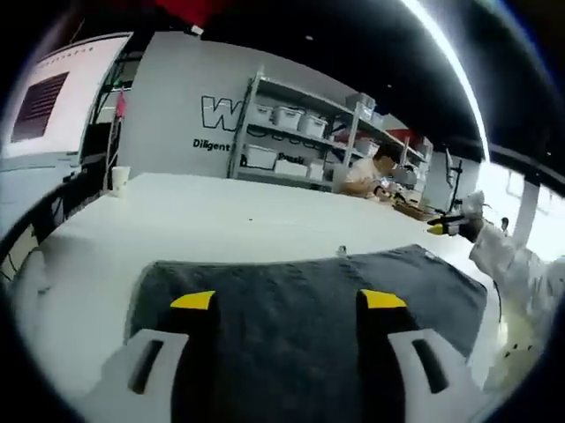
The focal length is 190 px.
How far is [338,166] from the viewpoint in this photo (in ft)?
5.79

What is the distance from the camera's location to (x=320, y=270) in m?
0.30

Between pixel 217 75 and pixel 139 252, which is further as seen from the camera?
pixel 217 75

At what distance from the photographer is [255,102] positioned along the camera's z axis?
7.604 ft

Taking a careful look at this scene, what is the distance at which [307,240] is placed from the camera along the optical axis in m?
0.42

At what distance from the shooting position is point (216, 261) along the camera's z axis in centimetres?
26.7

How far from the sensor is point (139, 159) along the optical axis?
186.2 centimetres

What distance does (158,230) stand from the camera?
30.2 centimetres

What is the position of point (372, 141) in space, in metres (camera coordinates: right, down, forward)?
(1.724, -1.401, 3.242)

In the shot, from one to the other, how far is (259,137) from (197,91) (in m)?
1.18

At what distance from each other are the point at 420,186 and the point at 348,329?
5.23 m

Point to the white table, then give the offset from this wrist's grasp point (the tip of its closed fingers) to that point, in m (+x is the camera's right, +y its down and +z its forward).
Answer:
[221, 211], offset (-0.171, -0.050, 0.353)

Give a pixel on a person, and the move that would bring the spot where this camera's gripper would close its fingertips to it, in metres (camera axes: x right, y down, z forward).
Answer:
[366, 172], offset (0.694, -0.390, 1.350)

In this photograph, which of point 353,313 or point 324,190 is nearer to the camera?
point 353,313

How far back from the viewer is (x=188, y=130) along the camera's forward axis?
2.11 meters

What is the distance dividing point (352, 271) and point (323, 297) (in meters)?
0.11

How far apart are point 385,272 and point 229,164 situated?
2534 millimetres

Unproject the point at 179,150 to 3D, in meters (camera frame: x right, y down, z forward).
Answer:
(-1.452, -0.839, 2.145)

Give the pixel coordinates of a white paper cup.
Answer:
(121, 178)

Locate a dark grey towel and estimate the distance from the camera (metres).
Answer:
[309,291], 0.246 metres

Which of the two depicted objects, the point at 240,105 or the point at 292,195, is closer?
the point at 292,195
